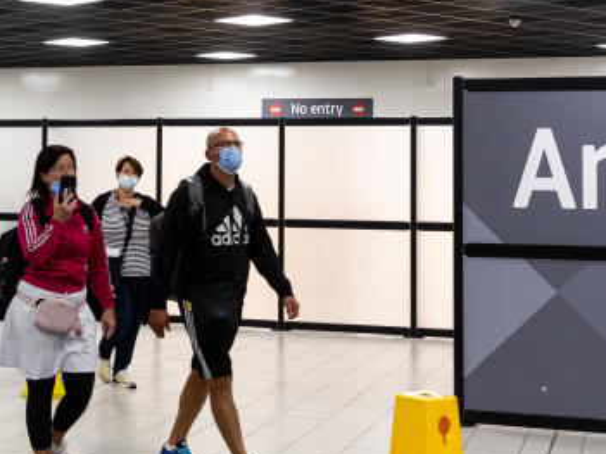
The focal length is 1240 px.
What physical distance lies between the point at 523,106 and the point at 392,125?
5.73m

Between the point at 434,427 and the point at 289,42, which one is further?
the point at 289,42

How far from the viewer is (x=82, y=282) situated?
232 inches

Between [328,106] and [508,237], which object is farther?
[328,106]

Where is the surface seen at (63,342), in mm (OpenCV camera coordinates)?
(-1140, 554, 5836)

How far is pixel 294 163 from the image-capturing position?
14063 mm

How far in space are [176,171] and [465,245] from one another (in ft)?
22.5

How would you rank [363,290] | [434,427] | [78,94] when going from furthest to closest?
[78,94] > [363,290] > [434,427]

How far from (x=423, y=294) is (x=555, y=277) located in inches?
225

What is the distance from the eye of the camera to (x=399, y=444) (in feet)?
10.2

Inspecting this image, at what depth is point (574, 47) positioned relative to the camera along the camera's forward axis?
59.0 ft

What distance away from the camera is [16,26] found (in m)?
15.3

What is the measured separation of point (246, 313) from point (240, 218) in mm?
8280

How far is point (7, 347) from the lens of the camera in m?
5.83

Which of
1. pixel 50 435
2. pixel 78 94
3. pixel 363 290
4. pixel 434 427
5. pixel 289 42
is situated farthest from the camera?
pixel 78 94

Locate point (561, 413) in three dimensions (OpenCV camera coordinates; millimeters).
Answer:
(1583, 1159, 8074)

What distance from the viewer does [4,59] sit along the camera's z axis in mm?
19015

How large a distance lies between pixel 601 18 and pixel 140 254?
25.0ft

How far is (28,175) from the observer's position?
14.9 meters

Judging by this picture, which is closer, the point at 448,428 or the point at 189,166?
the point at 448,428

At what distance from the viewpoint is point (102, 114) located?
780 inches

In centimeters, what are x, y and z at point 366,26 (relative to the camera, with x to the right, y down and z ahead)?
(77, -248, 1566)

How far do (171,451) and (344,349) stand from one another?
238 inches
